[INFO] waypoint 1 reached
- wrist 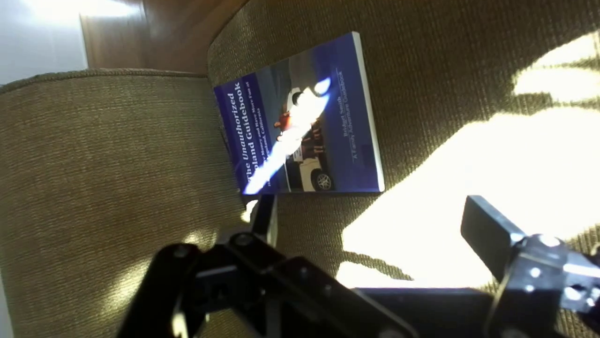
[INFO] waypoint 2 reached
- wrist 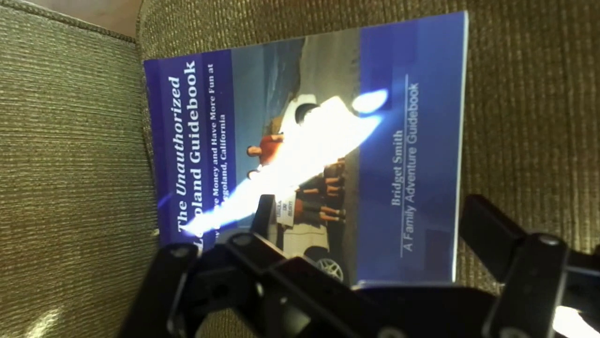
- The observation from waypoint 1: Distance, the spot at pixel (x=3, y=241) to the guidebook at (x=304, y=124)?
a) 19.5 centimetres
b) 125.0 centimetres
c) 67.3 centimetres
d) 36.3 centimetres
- d
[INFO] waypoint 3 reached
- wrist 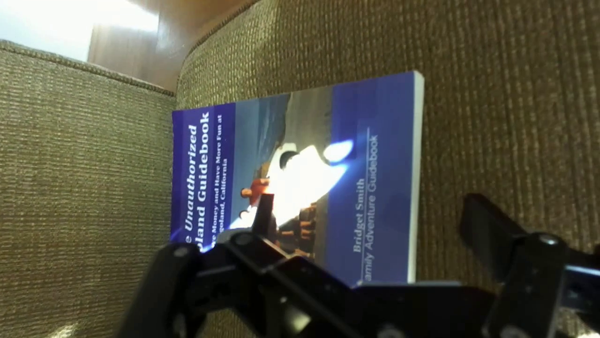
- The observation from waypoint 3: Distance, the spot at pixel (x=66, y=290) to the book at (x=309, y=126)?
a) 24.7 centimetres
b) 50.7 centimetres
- a
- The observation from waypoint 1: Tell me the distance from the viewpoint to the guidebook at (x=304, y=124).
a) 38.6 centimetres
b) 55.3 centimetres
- a
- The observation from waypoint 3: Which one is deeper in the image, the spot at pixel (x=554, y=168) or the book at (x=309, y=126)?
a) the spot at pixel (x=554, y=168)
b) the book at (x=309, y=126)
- b
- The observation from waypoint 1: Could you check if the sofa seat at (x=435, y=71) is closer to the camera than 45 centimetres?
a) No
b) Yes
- b
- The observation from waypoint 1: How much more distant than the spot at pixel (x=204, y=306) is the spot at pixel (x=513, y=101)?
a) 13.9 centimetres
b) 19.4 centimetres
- a
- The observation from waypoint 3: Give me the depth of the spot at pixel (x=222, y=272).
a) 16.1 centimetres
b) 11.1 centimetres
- b
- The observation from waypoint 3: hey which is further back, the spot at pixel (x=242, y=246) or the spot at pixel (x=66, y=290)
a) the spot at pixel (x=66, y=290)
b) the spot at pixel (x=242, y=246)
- a
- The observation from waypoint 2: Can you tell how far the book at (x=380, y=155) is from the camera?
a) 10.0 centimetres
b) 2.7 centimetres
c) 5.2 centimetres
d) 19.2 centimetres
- d
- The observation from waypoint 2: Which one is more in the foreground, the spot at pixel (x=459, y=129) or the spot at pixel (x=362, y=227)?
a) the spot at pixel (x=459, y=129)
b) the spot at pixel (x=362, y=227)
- a
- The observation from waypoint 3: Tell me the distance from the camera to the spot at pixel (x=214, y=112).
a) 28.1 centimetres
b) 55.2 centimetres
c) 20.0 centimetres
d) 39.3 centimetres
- a
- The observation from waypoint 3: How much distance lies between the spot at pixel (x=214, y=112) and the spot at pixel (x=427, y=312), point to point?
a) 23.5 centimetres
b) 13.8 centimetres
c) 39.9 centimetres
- a
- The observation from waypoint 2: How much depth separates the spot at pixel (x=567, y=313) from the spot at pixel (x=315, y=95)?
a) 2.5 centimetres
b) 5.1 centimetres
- b
